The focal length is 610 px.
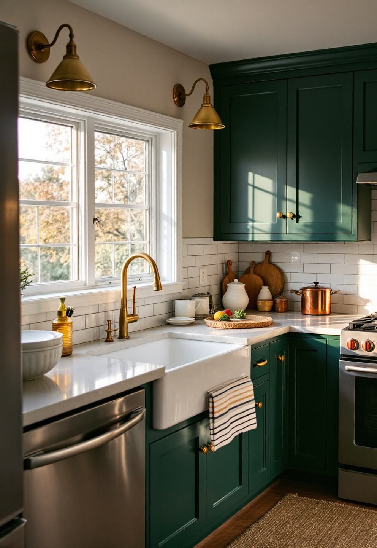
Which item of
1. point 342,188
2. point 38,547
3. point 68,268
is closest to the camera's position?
point 38,547

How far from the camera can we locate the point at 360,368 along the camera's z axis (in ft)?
11.3

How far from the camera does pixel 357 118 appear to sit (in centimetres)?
380

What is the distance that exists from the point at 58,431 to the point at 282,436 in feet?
6.90

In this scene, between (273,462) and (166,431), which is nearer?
(166,431)

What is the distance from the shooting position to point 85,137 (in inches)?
128

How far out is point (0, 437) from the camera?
165 cm

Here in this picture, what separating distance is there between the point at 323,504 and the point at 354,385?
717 millimetres

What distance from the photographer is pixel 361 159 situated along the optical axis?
12.5 ft

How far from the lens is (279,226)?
4090 mm

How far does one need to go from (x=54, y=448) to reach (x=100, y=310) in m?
1.32

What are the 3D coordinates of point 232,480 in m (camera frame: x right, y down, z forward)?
(0.23, 1.08, 3.19)

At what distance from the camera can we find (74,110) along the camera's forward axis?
308 centimetres

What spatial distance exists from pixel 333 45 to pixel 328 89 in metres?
0.27

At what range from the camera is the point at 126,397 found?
2.35 metres

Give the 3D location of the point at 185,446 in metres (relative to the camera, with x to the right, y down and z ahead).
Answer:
(-0.01, 0.78, 2.75)

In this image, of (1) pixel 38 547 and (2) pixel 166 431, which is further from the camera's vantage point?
(2) pixel 166 431

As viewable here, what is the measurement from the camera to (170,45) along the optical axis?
3732 mm

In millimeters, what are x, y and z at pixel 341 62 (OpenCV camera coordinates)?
(962, -1326, 3822)

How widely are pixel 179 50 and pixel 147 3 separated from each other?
833 mm

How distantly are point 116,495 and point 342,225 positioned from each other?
2.32 meters

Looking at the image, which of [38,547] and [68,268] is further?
[68,268]

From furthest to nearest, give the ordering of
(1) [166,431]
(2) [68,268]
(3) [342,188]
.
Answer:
(3) [342,188] → (2) [68,268] → (1) [166,431]
